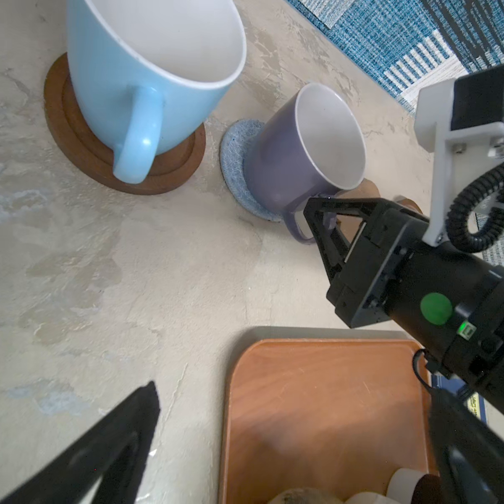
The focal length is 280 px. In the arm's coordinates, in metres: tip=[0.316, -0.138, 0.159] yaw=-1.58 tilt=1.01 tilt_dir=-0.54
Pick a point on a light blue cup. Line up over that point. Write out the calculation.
Light blue cup: at (127, 69)
Spot straight below the gripper: (159, 379)
Gap right in the image ≈ -0.063 m
Gap up in the image ≈ 0.126 m
Image right, in the arm's axes = (cos(yaw), sin(yaw)) = (cos(-1.58), sin(-1.58)) = (-0.009, -1.000)
Image up, in the arm's axes = (-sin(yaw), cos(yaw)) = (1.000, -0.009)
Move = gap right × image right + gap up × image up = -0.063 × (-0.009, -1.000) + 0.126 × (1.000, -0.009) = (0.127, 0.062) m
Target = tip + move = (0.316, -0.138) + (0.127, 0.062) = (0.443, -0.076) m
Length of the move = √(0.127² + 0.062²) = 0.141 m
Lined up before moving (within 0.02 m)? 0.141 ≥ 0.02, so no
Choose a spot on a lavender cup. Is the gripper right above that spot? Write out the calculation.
Lavender cup: at (306, 158)
Spot straight below the gripper: (159, 379)
Gap right in the image ≈ 0.053 m
Gap up in the image ≈ 0.141 m
Image right, in the arm's axes = (cos(yaw), sin(yaw)) = (cos(-1.58), sin(-1.58)) = (-0.009, -1.000)
Image up, in the arm's axes = (-sin(yaw), cos(yaw)) = (1.000, -0.009)
Move = gap right × image right + gap up × image up = 0.053 × (-0.009, -1.000) + 0.141 × (1.000, -0.009) = (0.141, -0.054) m
Target = tip + move = (0.316, -0.138) + (0.141, -0.054) = (0.457, -0.192) m
Length of the move = √(0.141² + (-0.054)²) = 0.151 m
Lined up (within 0.02 m)? 0.151 ≥ 0.02, so no
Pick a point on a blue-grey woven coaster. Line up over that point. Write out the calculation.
Blue-grey woven coaster: at (242, 133)
Spot straight below the gripper: (159, 379)
Gap right in the image ≈ 0.042 m
Gap up in the image ≈ 0.209 m
Image right, in the arm's axes = (cos(yaw), sin(yaw)) = (cos(-1.58), sin(-1.58)) = (-0.009, -1.000)
Image up, in the arm's axes = (-sin(yaw), cos(yaw)) = (1.000, -0.009)
Move = gap right × image right + gap up × image up = 0.042 × (-0.009, -1.000) + 0.209 × (1.000, -0.009) = (0.209, -0.044) m
Target = tip + move = (0.316, -0.138) + (0.209, -0.044) = (0.525, -0.182) m
Length of the move = √(0.209² + (-0.044)²) = 0.214 m
Lined up before moving (within 0.02 m)? 0.214 ≥ 0.02, so no
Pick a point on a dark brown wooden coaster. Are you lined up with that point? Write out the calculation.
Dark brown wooden coaster: at (174, 165)
Spot straight below the gripper: (159, 379)
Gap right in the image ≈ -0.015 m, ignoring height (the point only appears right of the landing spot because of the viewpoint)
Gap up in the image ≈ 0.151 m
Image right, in the arm's axes = (cos(yaw), sin(yaw)) = (cos(-1.58), sin(-1.58)) = (-0.009, -1.000)
Image up, in the arm's axes = (-sin(yaw), cos(yaw)) = (1.000, -0.009)
Move = gap right × image right + gap up × image up = -0.015 × (-0.009, -1.000) + 0.151 × (1.000, -0.009) = (0.151, 0.014) m
Target = tip + move = (0.316, -0.138) + (0.151, 0.014) = (0.467, -0.124) m
Length of the move = √(0.151² + 0.014²) = 0.152 m
Lined up (within 0.02 m)? 0.152 ≥ 0.02, so no
